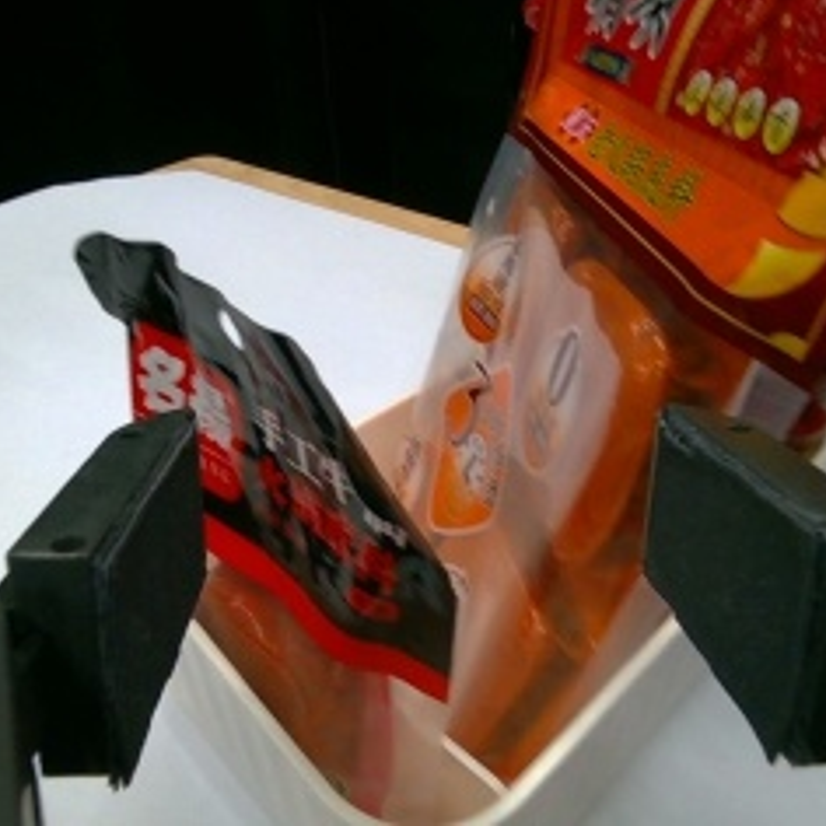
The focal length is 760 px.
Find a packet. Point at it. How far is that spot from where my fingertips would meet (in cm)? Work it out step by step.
Where the fingertips would meet: pixel (423, 450), depth ≈ 11.2 cm
Packet: pixel (323, 614), depth ≈ 15.4 cm
Ahead = object depth - fingertip depth = 15.4 - 11.2 = 4.2 cm
Right of the fingertips ≈ -1.7 cm
Down from the fingertips ≈ 3.6 cm
Distance = √(ahead² + right² + down²) = √(4.2² + (-1.7)² + 3.6²) = 5.8 cm
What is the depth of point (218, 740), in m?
0.219
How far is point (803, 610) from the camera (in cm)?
6.7
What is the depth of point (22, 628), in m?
0.066
